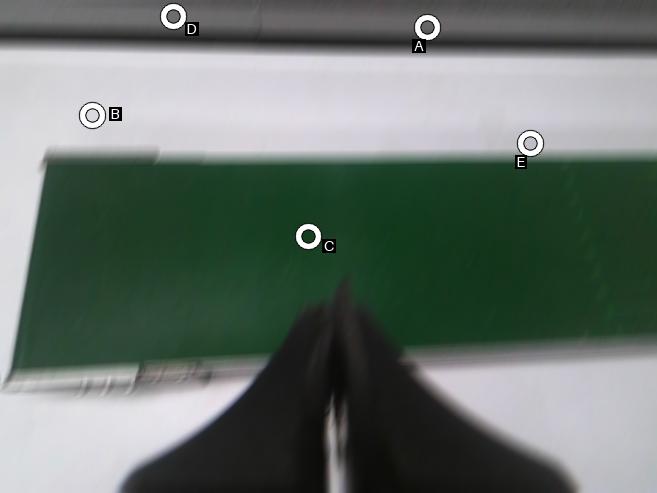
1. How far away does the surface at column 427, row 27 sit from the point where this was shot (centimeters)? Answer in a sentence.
That's 50.6 centimetres.
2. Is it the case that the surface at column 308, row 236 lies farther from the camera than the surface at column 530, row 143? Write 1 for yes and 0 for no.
0
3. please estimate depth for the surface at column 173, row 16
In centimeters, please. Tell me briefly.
Approximately 46.8 centimetres.
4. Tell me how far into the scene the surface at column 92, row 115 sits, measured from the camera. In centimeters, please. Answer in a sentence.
Its depth is about 45.2 centimetres.
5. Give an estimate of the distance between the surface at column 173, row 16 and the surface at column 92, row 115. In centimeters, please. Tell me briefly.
approx 11.6 centimetres
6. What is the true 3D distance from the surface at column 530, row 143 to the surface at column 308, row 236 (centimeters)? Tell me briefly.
approx 26.5 centimetres
